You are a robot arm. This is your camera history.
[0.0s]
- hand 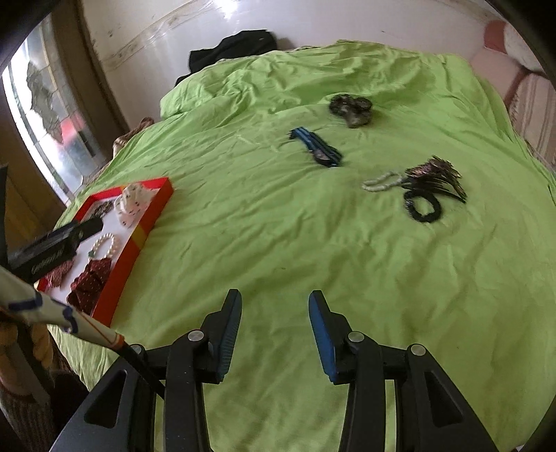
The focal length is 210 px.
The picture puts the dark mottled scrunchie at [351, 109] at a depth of 35.5 cm.
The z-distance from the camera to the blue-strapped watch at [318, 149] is 32.6 cm.
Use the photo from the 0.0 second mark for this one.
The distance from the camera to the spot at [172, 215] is 29.8 cm.
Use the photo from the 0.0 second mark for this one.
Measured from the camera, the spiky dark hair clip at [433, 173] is 21.4 cm away.
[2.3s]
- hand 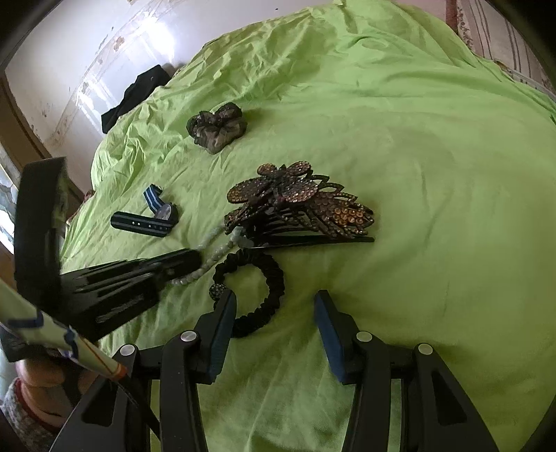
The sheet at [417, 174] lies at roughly 12.0 cm from the camera.
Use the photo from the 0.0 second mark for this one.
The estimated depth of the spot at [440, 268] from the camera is 16.6 cm.
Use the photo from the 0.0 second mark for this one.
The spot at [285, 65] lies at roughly 43.4 cm from the camera.
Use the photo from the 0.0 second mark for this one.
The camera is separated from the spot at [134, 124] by 94.8 cm.
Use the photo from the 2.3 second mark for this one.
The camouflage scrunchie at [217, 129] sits 28.2 cm from the camera.
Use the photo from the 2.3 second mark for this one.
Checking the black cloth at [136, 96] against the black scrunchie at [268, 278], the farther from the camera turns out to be the black cloth.
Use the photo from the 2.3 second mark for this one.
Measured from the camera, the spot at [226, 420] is 8.1 cm away.
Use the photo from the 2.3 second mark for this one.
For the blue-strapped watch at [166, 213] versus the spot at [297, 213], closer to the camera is the spot at [297, 213].
